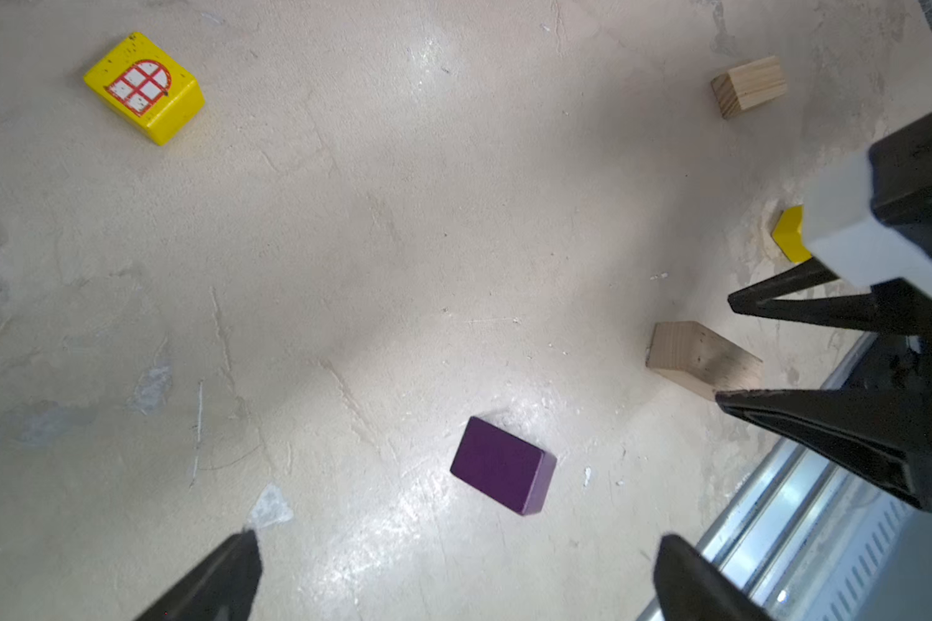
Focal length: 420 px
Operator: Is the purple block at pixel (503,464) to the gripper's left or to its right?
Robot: right
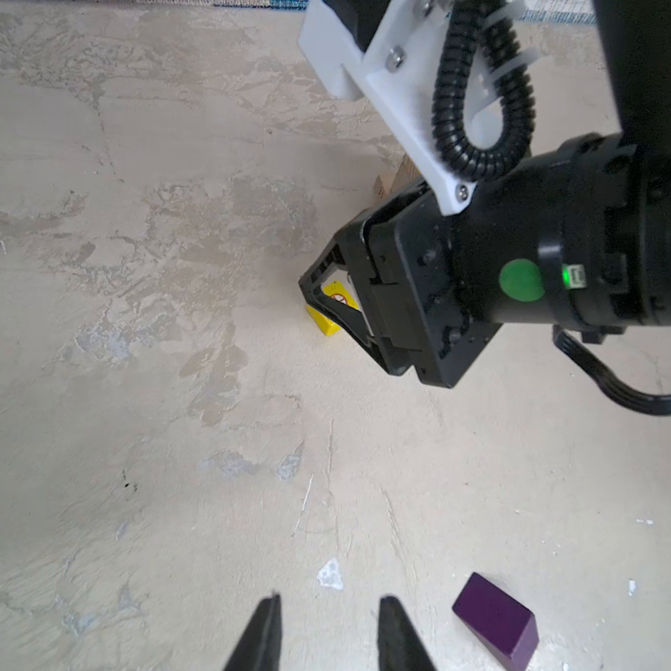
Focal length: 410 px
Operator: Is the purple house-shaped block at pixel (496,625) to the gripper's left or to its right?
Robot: right
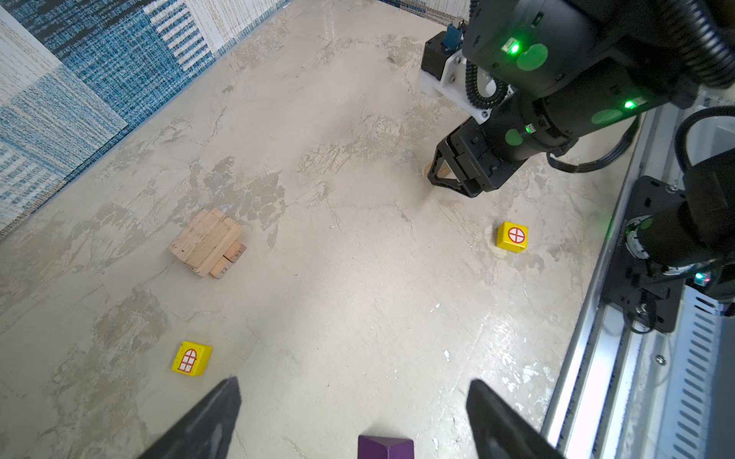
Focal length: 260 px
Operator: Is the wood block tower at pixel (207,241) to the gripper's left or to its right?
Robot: left
